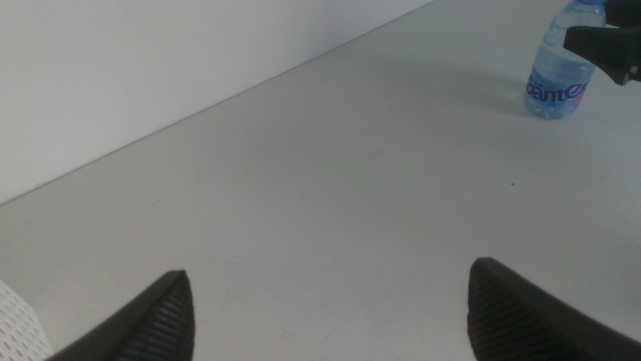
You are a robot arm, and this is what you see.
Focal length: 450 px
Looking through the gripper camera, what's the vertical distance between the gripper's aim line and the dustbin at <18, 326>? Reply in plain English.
Measured in the wrist cam image, the dustbin at <18, 326>'s vertical distance from the end effector's aim line is 194 mm down.

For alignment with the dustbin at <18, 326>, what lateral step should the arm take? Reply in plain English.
The side-to-side move that centers the gripper on the dustbin at <18, 326> is 273 mm to the left.

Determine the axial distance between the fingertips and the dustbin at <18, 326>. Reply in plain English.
For the fingertips to be even with the dustbin at <18, 326>, the arm must advance 232 mm.

